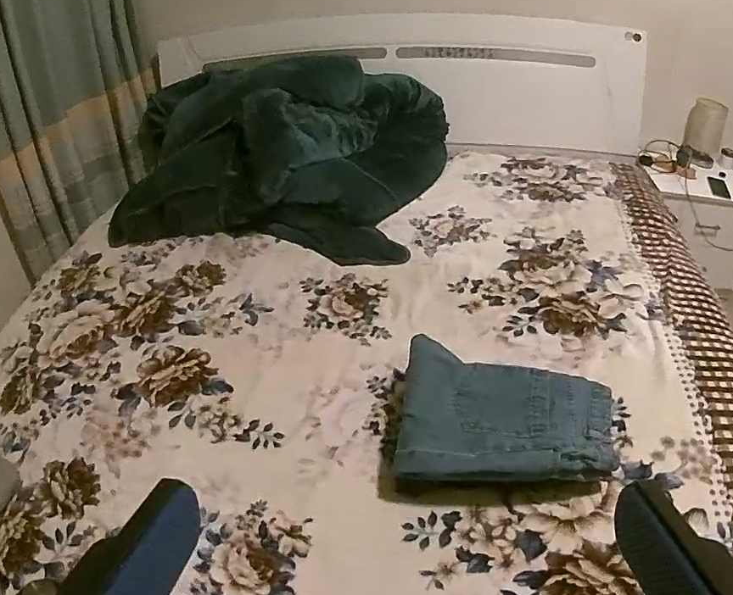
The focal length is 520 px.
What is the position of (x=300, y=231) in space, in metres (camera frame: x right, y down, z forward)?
(-0.159, -0.159, 1.242)

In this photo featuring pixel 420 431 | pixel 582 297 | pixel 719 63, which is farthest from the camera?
pixel 719 63

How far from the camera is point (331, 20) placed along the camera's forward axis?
1565 mm

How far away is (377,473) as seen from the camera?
731 millimetres

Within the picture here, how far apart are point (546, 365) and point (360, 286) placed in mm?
426

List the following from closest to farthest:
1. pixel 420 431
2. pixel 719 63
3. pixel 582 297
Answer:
pixel 420 431 → pixel 582 297 → pixel 719 63

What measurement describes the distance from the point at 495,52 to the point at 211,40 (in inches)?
38.98

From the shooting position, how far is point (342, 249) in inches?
46.92

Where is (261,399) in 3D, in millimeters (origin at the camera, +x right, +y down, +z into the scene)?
(-179, 172, 861)

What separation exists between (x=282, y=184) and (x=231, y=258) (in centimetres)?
21.2

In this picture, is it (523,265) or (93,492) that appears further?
(523,265)

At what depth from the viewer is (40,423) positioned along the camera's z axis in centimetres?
83.5

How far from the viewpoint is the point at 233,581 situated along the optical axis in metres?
0.612

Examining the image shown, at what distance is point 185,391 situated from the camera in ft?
2.906

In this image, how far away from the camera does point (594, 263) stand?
111.6 cm

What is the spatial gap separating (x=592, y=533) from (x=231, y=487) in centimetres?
52.9

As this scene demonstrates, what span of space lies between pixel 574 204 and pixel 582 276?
0.353 m

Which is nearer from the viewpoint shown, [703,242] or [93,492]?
[93,492]

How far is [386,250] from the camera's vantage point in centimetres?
119.2

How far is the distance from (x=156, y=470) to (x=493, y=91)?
1489mm

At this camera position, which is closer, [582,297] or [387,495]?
[387,495]

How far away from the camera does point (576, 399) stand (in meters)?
0.710

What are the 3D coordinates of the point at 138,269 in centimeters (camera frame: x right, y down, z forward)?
(-56.5, -7.5, 120.3)
